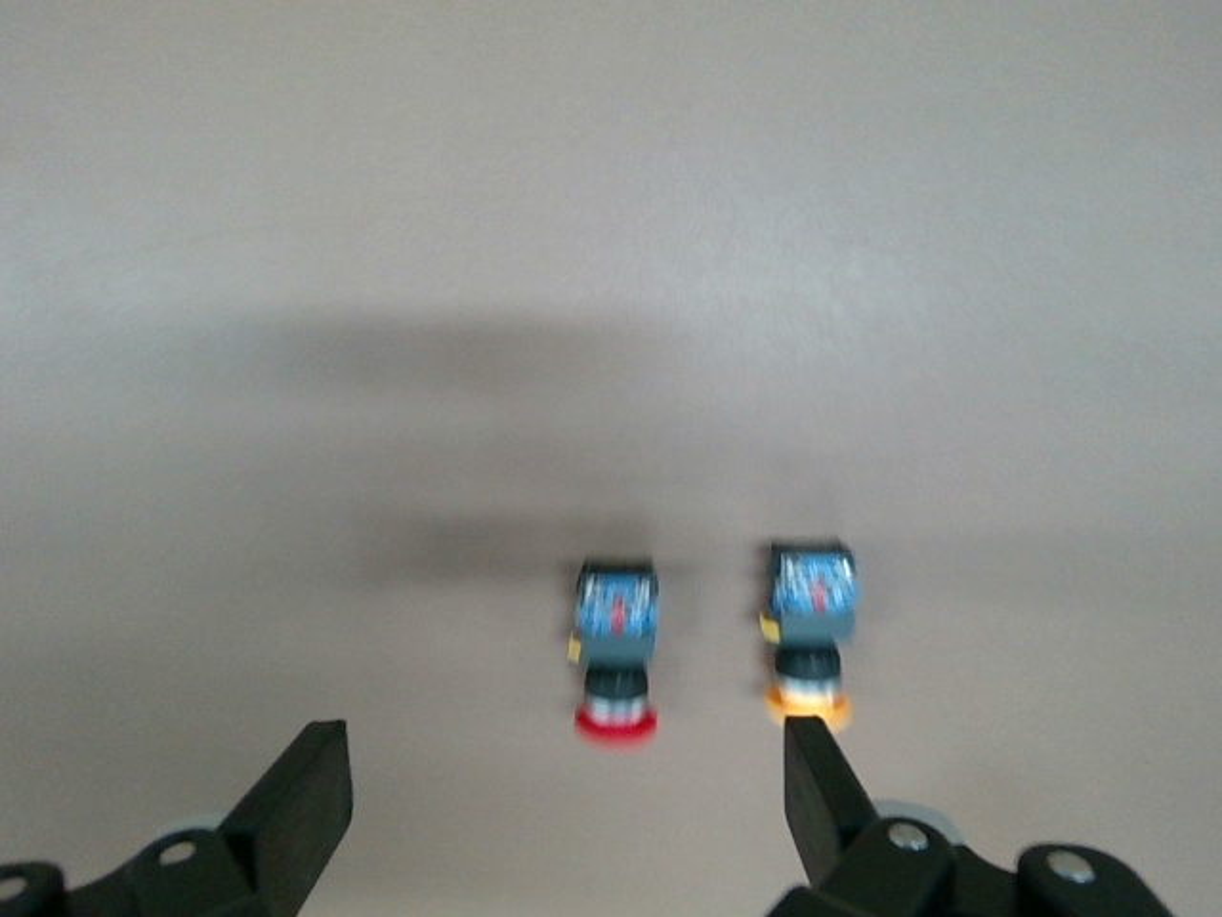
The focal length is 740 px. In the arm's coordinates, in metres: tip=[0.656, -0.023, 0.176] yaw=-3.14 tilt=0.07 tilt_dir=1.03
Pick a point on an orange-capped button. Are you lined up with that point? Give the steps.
Orange-capped button: at (812, 640)
Where the gripper would land: (601, 525)
Error right in the picture ≈ 0.094 m
Error up in the picture ≈ -0.049 m
Picture right, in the arm's axes = (cos(yaw), sin(yaw)) = (cos(-3.14), sin(-3.14)) = (-1.000, -0.002)
Picture up, in the arm's axes = (-sin(yaw), cos(yaw)) = (0.002, -1.000)
Move = error right × picture right + error up × picture up = 0.094 × (-1.000, -0.002) + (-0.049) × (0.002, -1.000) = (-0.094, 0.049) m
Target = tip + move = (0.656, -0.023) + (-0.094, 0.049) = (0.562, 0.026) m
Length of the move = √((-0.094)² + 0.049²) = 0.106 m
Lined up (within 0.02 m)? 0.106 ≥ 0.02, so no
